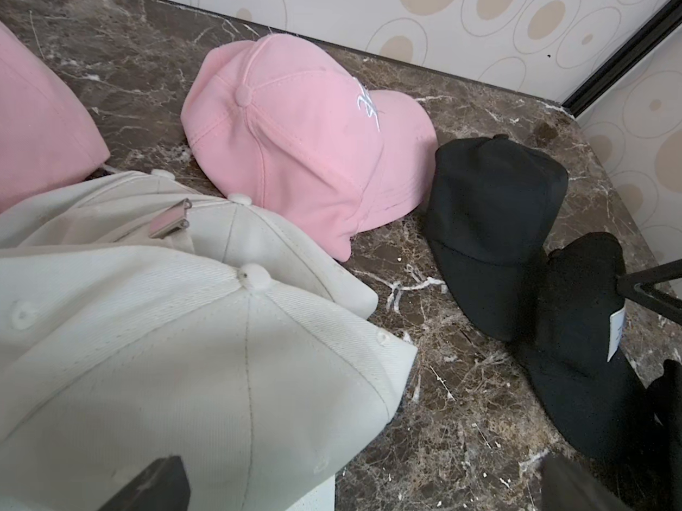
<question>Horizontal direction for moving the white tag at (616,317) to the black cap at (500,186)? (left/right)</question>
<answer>Left.</answer>
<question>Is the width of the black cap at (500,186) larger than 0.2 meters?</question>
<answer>No.</answer>
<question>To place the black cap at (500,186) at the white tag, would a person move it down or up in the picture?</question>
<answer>Down.</answer>
